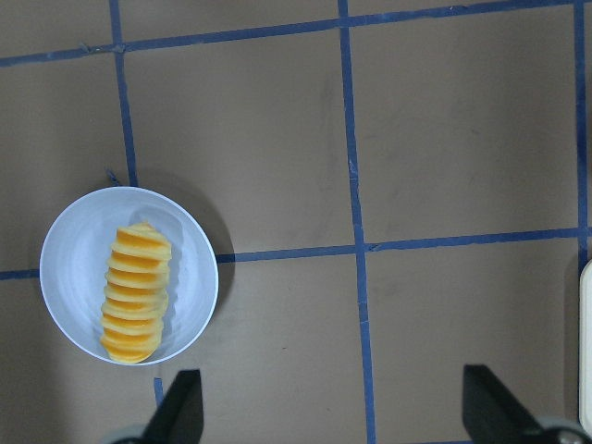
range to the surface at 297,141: 0.465 metres
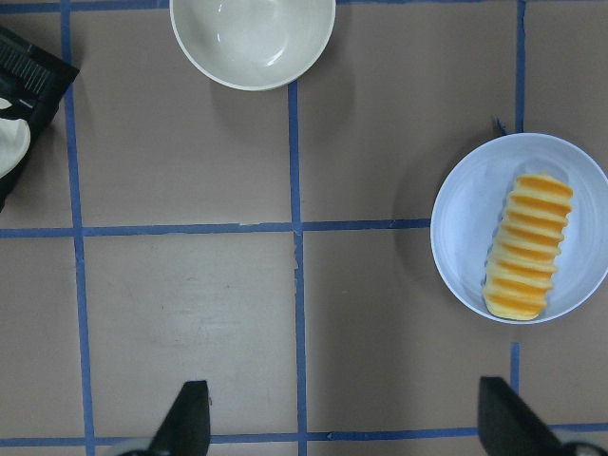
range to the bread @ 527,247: 0.441 metres
